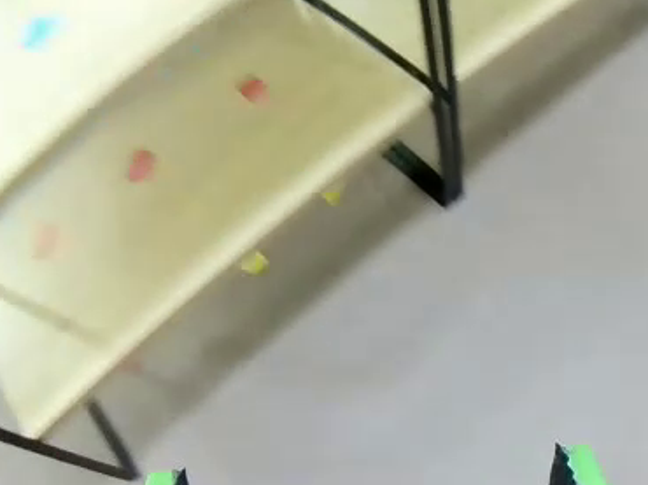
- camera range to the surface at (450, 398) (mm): 523
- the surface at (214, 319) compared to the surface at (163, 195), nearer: surface at (163, 195)
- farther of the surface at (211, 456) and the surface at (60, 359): surface at (211, 456)
